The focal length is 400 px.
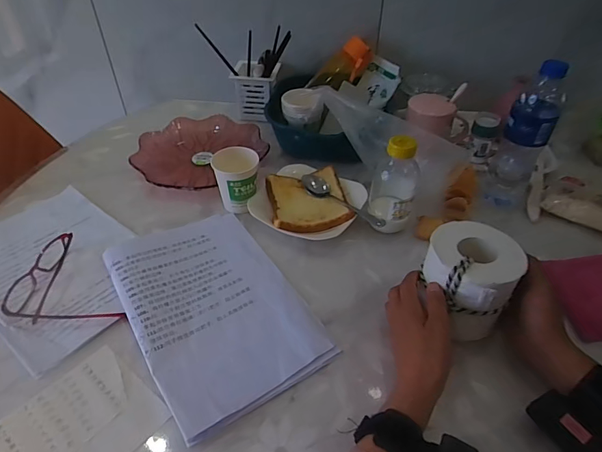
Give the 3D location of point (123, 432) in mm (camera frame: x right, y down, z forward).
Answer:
(-177, 206, 398)

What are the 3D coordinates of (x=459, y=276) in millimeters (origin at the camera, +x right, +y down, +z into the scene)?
(164, 52, 422)

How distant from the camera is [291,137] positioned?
2.477ft

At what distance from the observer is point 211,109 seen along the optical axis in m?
0.881

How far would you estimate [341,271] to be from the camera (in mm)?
570

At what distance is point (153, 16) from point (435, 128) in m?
0.623

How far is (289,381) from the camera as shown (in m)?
0.433

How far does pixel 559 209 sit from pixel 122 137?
780 mm

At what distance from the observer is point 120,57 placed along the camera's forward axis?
869 millimetres

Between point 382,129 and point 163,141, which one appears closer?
point 382,129

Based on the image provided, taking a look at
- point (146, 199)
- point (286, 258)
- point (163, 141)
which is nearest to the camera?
point (286, 258)

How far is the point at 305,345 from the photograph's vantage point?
18.23 inches

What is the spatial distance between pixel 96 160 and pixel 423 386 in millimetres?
659

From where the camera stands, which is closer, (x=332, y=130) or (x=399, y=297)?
(x=399, y=297)

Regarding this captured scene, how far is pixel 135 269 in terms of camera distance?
525 mm

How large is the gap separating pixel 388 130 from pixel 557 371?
1.260 feet

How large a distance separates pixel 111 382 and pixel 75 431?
0.053 meters

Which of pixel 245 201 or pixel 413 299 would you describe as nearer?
pixel 413 299

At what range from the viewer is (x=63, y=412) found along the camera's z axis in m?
0.407

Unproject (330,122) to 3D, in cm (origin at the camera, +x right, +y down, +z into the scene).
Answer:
(5.3, -18.7, 72.2)

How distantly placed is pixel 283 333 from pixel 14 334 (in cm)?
31.6

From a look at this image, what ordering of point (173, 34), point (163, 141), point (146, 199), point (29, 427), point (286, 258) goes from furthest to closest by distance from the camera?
point (173, 34) > point (163, 141) > point (146, 199) > point (286, 258) > point (29, 427)

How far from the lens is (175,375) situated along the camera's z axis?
0.431 meters
